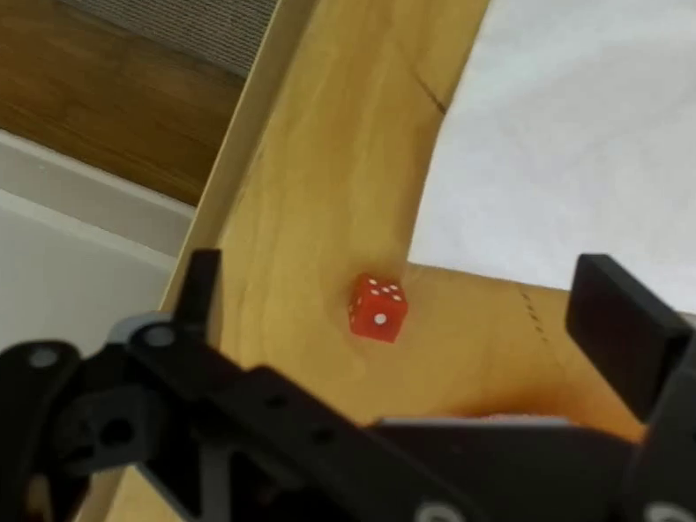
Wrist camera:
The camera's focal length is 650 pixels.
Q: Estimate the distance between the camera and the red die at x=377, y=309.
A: 210 millimetres
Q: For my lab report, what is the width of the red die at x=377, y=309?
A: 19 millimetres
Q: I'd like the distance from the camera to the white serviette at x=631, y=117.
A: 197 millimetres
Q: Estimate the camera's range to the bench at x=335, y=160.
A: 206 millimetres
